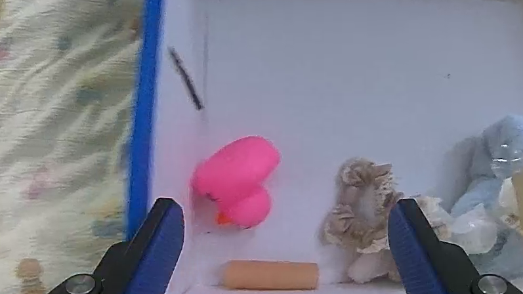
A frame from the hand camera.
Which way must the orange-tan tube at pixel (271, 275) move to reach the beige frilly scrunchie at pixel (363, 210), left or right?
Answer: right
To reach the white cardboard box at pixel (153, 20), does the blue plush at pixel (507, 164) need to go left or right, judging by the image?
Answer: left
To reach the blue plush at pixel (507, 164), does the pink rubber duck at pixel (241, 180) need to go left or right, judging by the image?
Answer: right
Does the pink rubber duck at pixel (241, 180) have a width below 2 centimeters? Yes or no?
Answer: no
